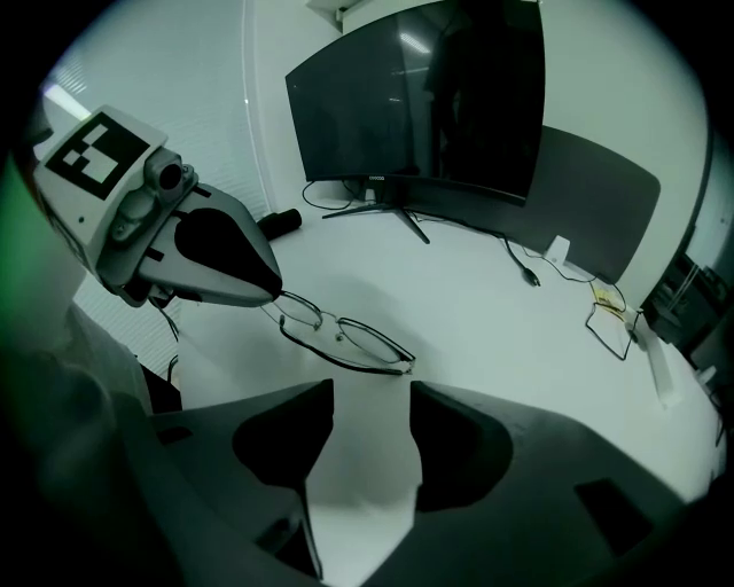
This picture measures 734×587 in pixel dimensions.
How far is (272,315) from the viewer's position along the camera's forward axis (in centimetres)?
20.8

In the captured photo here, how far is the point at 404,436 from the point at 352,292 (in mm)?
172

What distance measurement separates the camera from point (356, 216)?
0.475 metres

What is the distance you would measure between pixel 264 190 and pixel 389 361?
0.816 m

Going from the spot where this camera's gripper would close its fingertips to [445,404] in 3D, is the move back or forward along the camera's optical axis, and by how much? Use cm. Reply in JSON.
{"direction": "back", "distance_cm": 4.7}

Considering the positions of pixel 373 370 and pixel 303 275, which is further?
pixel 303 275

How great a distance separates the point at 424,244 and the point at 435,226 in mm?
110

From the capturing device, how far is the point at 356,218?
0.462 meters

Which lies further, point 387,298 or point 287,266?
point 287,266

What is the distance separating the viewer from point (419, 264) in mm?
274

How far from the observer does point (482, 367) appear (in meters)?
0.140

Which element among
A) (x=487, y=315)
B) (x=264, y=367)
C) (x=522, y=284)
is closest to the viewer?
(x=264, y=367)

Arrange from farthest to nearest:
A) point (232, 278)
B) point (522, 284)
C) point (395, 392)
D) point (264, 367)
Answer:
1. point (522, 284)
2. point (264, 367)
3. point (395, 392)
4. point (232, 278)

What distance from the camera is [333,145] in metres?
0.374

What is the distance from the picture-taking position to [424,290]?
0.226 m

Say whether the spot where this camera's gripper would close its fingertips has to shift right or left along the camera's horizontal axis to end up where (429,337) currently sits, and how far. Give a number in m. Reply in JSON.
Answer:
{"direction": "right", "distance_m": 0.066}

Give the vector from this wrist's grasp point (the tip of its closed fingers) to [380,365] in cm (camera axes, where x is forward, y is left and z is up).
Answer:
(4.6, -1.4, -1.2)

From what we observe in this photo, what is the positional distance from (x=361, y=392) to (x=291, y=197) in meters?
0.826

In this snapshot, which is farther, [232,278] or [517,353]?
[517,353]

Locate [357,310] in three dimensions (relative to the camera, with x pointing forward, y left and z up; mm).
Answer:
(207, 18, -19)

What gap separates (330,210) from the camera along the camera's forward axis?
54.7 centimetres

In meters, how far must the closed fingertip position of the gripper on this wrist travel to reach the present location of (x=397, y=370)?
0.052

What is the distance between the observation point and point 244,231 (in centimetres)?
11.8

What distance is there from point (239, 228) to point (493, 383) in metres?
0.253

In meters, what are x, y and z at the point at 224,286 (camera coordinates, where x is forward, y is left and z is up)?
(0.101, 0.105, 0.006)

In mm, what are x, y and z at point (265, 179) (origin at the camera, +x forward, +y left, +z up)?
(579, 444, 479)

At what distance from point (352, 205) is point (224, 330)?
52.5cm
